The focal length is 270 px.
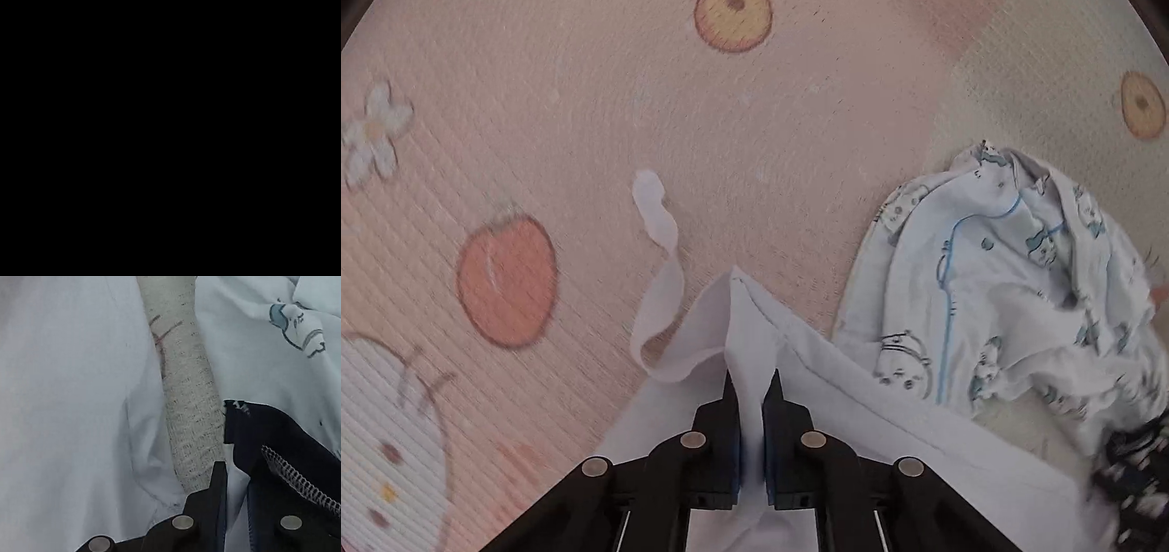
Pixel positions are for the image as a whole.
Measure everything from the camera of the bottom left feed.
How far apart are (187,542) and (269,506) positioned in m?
0.032

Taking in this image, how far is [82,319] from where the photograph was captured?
180mm

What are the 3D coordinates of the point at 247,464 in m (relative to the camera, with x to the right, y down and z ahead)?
(0.033, 0.022, 0.113)

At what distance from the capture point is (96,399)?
0.531 ft

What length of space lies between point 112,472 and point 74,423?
0.041 meters

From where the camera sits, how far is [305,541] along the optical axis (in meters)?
0.066

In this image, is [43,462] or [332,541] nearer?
[332,541]

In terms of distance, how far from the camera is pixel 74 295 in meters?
0.183

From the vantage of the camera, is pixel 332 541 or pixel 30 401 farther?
pixel 30 401

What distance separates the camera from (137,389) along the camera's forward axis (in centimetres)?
15.4

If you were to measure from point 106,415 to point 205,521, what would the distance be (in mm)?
93

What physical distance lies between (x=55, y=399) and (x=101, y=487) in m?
0.068

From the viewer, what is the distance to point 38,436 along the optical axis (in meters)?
0.173

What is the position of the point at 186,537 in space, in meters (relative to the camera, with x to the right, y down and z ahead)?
(0.003, 0.038, 0.078)

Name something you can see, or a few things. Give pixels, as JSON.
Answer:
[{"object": "plain pale garment", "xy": [21, 357]}, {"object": "dark navy cloth", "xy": [307, 476]}]

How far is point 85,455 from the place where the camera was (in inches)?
6.24

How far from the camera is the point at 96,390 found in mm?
163

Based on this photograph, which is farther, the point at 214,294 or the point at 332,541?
the point at 214,294
